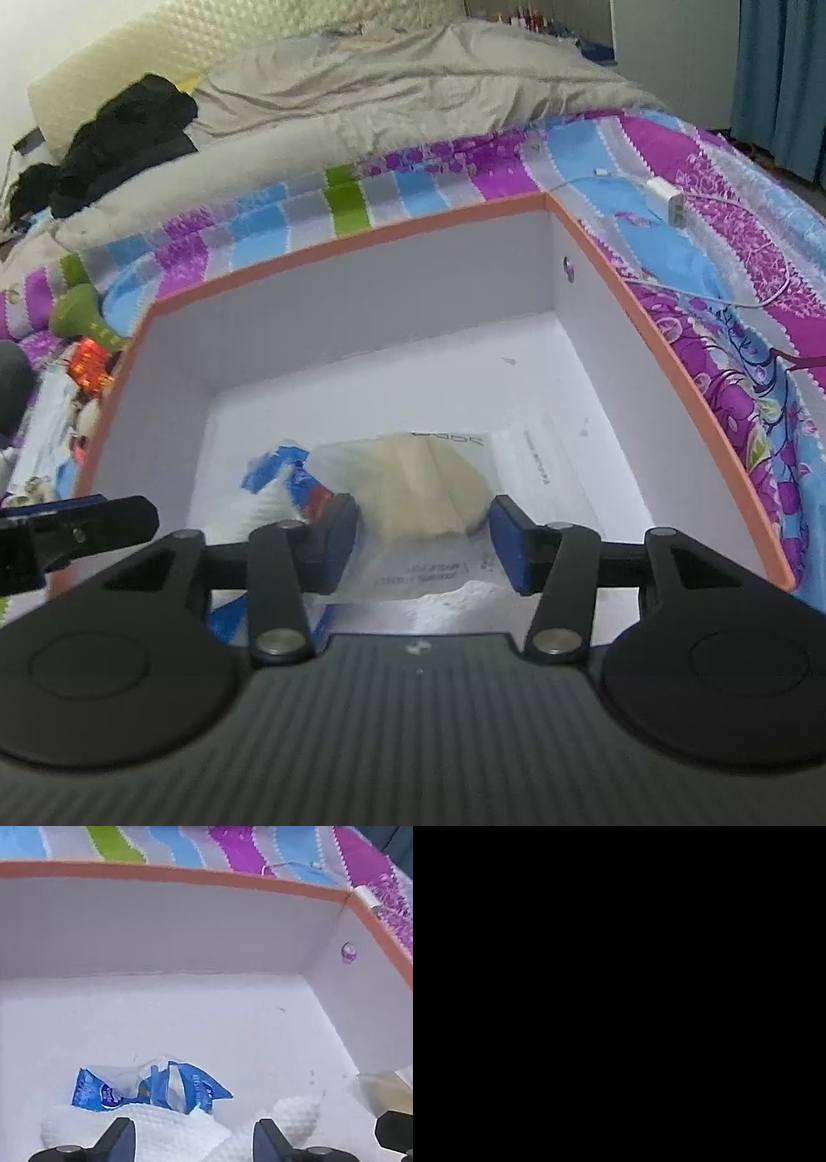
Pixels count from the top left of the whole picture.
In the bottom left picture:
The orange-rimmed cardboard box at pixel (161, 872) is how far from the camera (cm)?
33.3

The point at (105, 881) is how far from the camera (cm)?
32.2

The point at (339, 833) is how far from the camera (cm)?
73.1

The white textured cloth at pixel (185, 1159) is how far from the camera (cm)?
22.6

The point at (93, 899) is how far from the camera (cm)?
32.8

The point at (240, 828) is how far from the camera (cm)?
66.8

